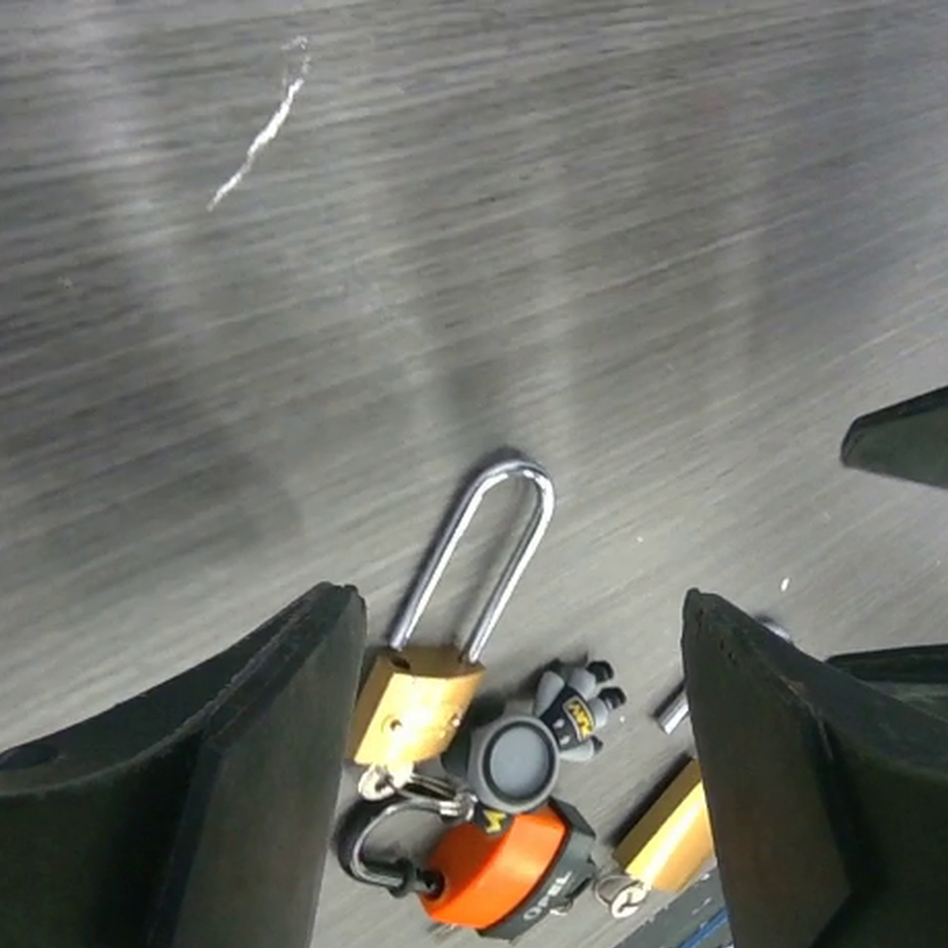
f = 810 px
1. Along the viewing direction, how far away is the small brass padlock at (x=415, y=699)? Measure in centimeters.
19.0 cm.
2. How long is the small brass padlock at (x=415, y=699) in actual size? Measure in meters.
0.096 m.
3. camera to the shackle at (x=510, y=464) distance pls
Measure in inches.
7.3 in.
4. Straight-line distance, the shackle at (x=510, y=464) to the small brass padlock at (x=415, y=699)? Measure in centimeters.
6.0 cm.
